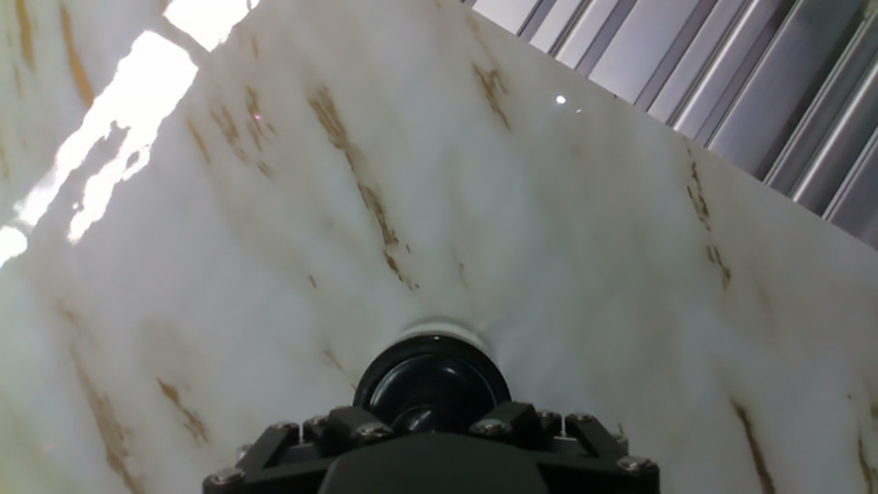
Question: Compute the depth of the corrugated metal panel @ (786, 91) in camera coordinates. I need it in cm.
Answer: 36.6

